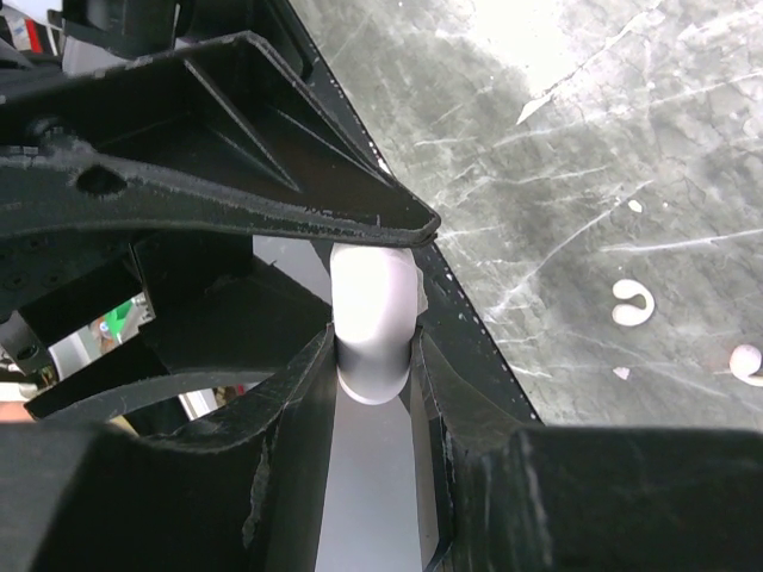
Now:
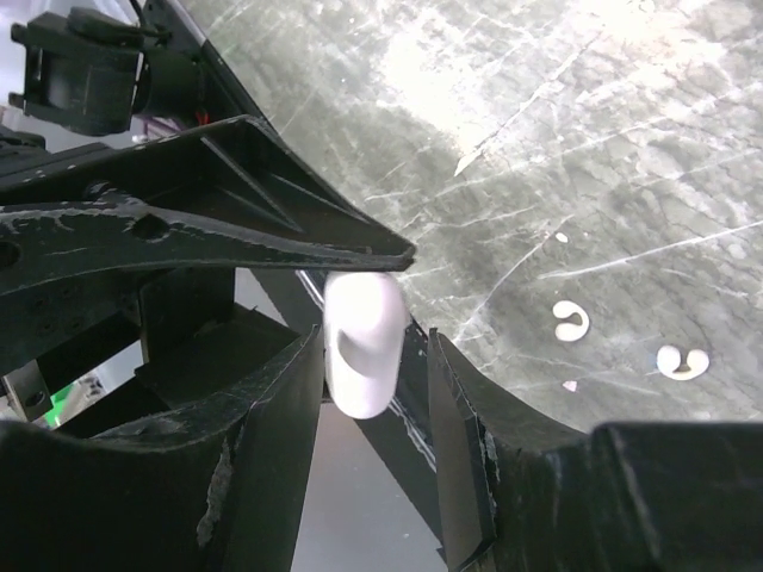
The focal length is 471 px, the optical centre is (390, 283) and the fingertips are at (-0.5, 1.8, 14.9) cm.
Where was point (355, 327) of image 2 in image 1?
[358, 315]
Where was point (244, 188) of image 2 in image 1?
[234, 130]
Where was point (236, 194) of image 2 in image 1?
[226, 137]
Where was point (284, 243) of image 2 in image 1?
[270, 207]
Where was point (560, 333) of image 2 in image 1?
[618, 315]
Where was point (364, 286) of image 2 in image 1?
[371, 269]
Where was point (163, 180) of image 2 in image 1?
[134, 116]
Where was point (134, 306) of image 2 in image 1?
[128, 257]
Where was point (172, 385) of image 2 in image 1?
[174, 347]
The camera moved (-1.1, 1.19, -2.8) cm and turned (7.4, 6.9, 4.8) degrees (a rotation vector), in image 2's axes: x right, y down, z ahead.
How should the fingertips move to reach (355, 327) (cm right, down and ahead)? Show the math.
Match in image 1: (358, 315)
Lens distortion: small
Without the rotation = (358, 315) rotated by (-7.4, -6.9, -4.8) degrees = (305, 383)
Parallax in y = 383 - 327 = 56 px
Pixels from centre = 383 - 283 = 100 px
Depth = (focal length * move down - pixels from centre * move ahead) / parallax = (471 * 1.19 - 100 * (-2.8)) / 56 = (560.49 - (-280)) / 56 = 840.49 / 56 = 15.0 cm
Right of the camera = (x - centre x) * depth / focal length = (355 - 390) * 15.0 / 471 = -1.1 cm
Down from the camera = (y - centre y) * depth / focal length = (327 - 283) * 15.0 / 471 = 1.4 cm
Offset = (right, down, depth) - fingertips = (-1.1, 1.4, 15.0) - (-0.5, 1.8, 14.9) = (-0.6, -0.4, 0.1) cm
Between the fingers? yes
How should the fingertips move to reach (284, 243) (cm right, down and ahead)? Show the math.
Match in image 1: (270, 207)
Lens distortion: small
Without the rotation = (270, 207) rotated by (-7.4, -6.9, -4.8) degrees = (205, 280)
Parallax in x = 205 - 284 = -79 px
Pixels from centre = 205 - 390 = -185 px
Depth = (focal length * move right - pixels from centre * move ahead) / parallax = (471 * (-1.1) - (-185) * (-2.8)) / (-79) = (-518.1 - 518) / (-79) = -1036.1 / (-79) = 13.1 cm
Right of the camera = (x - centre x) * depth / focal length = (284 - 390) * 13.1 / 471 = -2.9 cm
Down from the camera = (y - centre y) * depth / focal length = (243 - 283) * 13.1 / 471 = -1.1 cm
Offset = (right, down, depth) - fingertips = (-2.9, -1.1, 13.1) - (-0.5, 1.8, 14.9) = (-2.4, -2.9, -1.8) cm
Between the fingers? no
